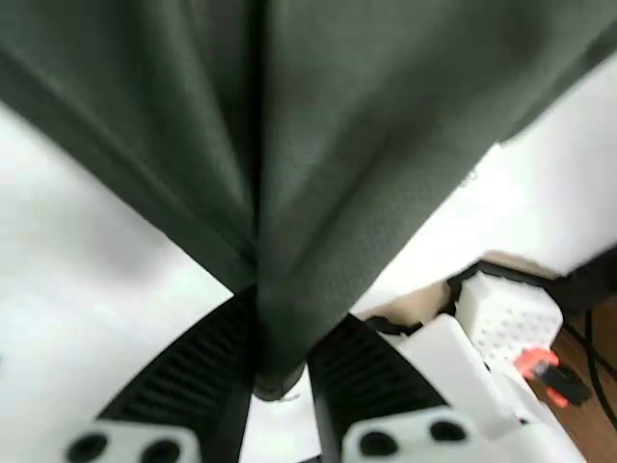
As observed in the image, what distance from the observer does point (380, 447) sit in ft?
0.243

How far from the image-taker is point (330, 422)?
85mm

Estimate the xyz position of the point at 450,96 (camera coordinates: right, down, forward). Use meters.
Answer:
(0.041, -0.039, 0.126)

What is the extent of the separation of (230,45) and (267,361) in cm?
8.6

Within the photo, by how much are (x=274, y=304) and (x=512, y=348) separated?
6.32 inches

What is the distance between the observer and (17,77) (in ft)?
0.364

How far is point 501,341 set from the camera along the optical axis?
0.712 ft

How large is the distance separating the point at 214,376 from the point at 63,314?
102 millimetres

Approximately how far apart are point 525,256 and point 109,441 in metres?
0.189

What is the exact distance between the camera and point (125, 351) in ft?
0.599

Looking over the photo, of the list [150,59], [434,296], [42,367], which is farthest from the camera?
[434,296]

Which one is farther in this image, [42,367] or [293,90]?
[42,367]

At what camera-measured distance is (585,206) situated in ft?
0.631

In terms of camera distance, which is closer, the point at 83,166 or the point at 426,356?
the point at 83,166

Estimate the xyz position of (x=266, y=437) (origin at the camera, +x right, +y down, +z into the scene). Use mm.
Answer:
(-24, 117, 247)

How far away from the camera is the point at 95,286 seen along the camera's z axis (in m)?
0.160

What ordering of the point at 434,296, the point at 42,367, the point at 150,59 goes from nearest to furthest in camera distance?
1. the point at 150,59
2. the point at 42,367
3. the point at 434,296

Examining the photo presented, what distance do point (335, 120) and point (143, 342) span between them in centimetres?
12.3

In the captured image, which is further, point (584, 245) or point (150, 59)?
point (584, 245)

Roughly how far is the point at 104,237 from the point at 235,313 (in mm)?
64

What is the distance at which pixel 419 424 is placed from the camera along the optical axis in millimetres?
75

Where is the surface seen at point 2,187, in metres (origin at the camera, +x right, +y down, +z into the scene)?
(-0.092, -0.013, 0.131)

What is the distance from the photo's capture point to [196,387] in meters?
0.088
